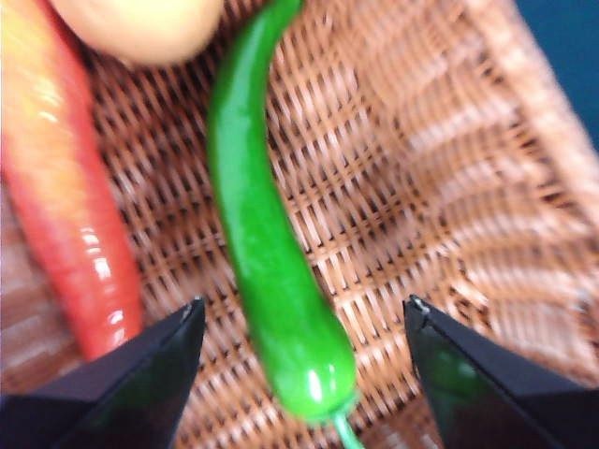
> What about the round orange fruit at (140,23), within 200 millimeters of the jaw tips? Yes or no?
Yes.
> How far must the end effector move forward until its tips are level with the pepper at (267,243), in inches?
Close to 0.8 inches.
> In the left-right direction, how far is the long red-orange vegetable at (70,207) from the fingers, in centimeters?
About 7.9 centimeters left, I think.
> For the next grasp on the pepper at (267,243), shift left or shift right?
For the pepper at (267,243), it's left.
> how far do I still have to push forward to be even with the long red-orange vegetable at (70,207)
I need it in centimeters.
About 2.1 centimeters.
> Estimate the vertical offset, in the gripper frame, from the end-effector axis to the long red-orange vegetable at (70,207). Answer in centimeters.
You'd move 2.7 centimeters up.
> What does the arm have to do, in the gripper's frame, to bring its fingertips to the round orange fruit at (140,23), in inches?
Move 2.1 inches left, 3.3 inches up and 1.4 inches forward.
